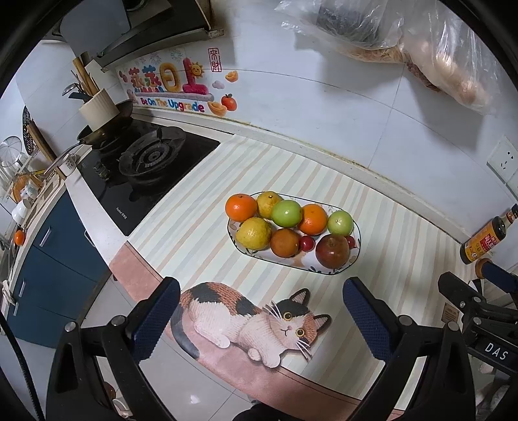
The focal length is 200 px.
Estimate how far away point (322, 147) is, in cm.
49.6
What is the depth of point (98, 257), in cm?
100.6
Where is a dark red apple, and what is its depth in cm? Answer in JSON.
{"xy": [332, 251], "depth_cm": 33.2}
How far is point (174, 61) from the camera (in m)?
0.473
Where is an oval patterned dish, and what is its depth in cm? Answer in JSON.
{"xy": [355, 255], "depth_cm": 36.0}
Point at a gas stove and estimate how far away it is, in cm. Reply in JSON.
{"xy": [145, 168], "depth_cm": 51.5}
